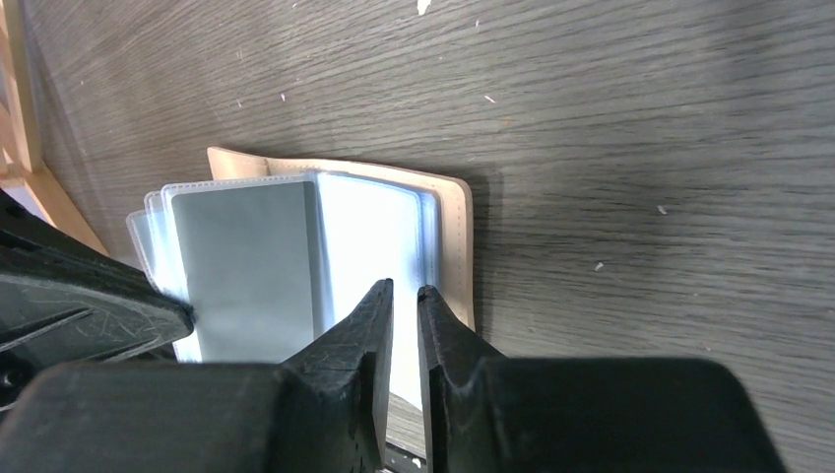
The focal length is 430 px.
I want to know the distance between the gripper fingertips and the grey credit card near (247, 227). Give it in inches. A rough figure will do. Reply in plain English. Right now, the grey credit card near (247, 227) is 3 in from the gripper tips.
